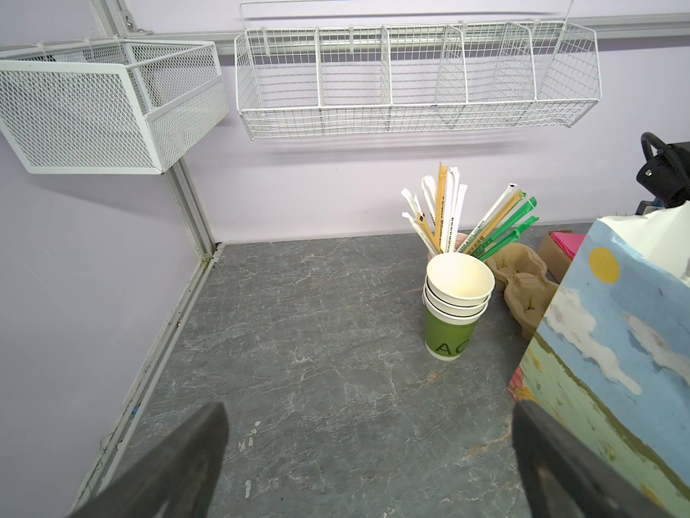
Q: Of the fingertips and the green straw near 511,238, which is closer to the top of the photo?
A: the green straw near 511,238
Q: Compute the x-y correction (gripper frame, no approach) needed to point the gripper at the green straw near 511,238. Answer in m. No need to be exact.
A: right 0.21 m, then down 0.07 m
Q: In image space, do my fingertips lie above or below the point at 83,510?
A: above
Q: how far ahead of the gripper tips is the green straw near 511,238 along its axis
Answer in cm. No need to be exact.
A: approximately 30 cm
